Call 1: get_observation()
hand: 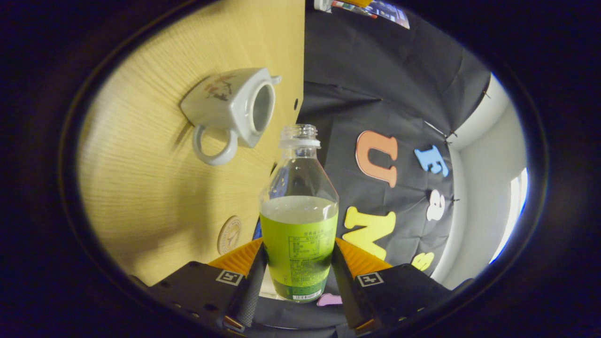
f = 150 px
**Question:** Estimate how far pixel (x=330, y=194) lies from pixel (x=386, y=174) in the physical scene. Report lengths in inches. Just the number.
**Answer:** 31.6

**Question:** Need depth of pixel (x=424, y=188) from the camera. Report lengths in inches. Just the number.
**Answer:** 30.5

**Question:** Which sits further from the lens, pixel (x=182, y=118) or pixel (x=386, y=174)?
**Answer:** pixel (x=386, y=174)

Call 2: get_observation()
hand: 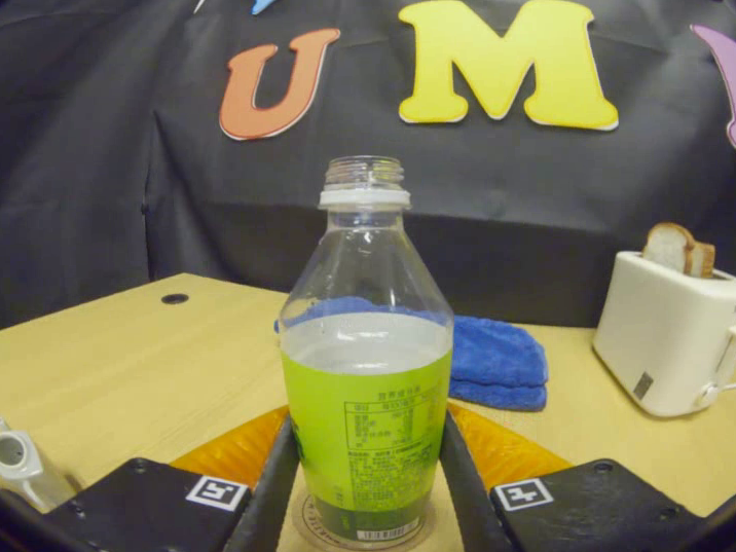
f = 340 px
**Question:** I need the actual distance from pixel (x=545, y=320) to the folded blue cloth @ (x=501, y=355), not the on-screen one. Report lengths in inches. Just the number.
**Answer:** 7.6

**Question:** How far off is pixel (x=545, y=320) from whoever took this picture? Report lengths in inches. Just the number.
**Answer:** 18.7

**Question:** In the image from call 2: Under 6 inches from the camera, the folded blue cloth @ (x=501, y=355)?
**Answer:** No

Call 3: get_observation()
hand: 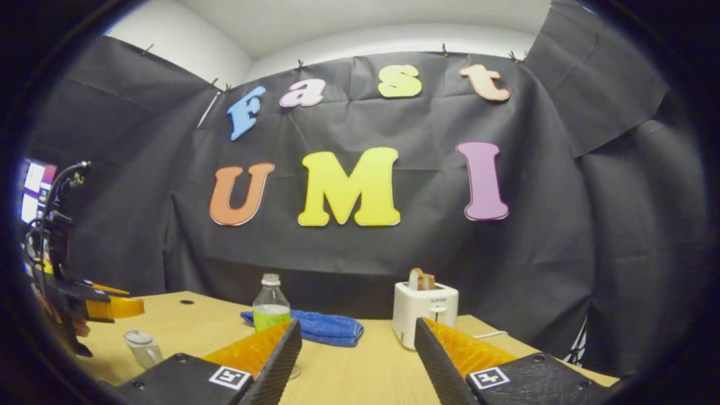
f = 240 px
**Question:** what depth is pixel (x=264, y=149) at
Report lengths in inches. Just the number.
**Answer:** 38.4

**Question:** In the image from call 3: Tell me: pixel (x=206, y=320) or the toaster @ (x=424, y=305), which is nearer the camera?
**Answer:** toaster @ (x=424, y=305)

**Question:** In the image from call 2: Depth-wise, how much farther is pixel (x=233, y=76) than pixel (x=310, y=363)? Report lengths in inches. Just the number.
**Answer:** 22.1

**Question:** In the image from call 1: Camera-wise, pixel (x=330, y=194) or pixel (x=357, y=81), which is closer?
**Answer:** pixel (x=330, y=194)

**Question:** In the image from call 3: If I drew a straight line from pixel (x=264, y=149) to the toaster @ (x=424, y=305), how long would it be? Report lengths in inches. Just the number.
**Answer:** 37.6

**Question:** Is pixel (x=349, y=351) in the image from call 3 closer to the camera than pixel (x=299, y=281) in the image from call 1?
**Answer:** No

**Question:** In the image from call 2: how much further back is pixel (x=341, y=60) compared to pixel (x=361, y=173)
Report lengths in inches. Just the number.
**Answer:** 16.7

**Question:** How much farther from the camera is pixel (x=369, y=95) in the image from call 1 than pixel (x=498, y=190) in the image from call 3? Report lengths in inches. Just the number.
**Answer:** 7.0

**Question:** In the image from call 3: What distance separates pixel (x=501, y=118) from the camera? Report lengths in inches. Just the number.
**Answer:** 28.8

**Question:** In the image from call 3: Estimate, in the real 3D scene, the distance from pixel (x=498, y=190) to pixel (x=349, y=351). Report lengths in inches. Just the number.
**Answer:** 26.9

